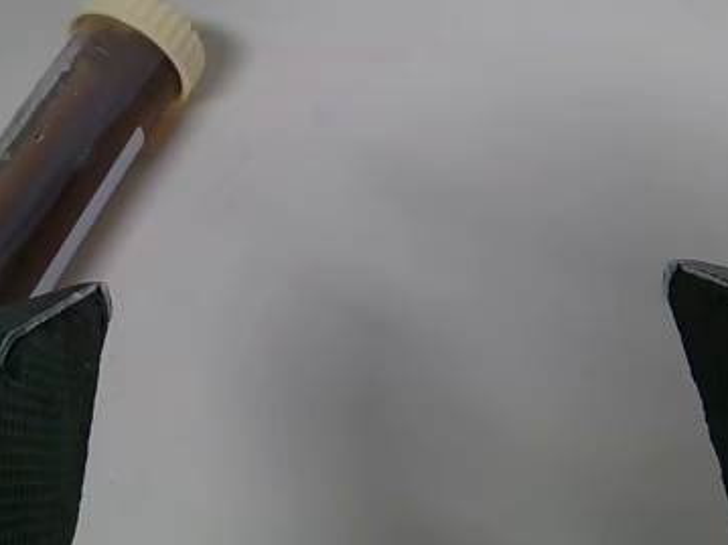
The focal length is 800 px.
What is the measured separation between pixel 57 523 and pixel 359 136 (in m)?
0.13

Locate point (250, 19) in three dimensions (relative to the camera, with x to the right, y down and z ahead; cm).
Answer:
(-3.2, -7.2, 22.2)

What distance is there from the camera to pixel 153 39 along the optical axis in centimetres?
18.9

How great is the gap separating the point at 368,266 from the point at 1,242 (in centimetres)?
7.8

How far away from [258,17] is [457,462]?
13.9cm

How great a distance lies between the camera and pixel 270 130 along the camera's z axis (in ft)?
0.65

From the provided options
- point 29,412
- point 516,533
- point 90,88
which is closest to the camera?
point 29,412

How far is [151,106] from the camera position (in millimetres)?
188

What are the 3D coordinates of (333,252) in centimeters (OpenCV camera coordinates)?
(-0.7, -0.5, 17.7)

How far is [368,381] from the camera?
0.16 metres

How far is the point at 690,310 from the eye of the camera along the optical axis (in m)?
0.10

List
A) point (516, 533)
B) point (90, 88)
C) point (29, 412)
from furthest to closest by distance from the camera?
point (90, 88) > point (516, 533) > point (29, 412)

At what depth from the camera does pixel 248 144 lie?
0.649 ft

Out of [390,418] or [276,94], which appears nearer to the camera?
[390,418]

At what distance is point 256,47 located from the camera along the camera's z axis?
0.707 ft

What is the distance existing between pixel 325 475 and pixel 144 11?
0.12 meters

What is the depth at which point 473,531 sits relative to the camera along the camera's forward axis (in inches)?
5.40

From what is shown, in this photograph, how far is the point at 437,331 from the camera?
16.1 cm

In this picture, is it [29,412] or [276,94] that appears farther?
[276,94]

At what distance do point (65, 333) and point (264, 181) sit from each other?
111 mm

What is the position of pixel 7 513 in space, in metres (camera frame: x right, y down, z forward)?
(-0.031, 0.021, 0.067)

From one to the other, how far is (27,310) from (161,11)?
130 mm

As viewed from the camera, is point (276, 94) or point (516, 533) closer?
point (516, 533)
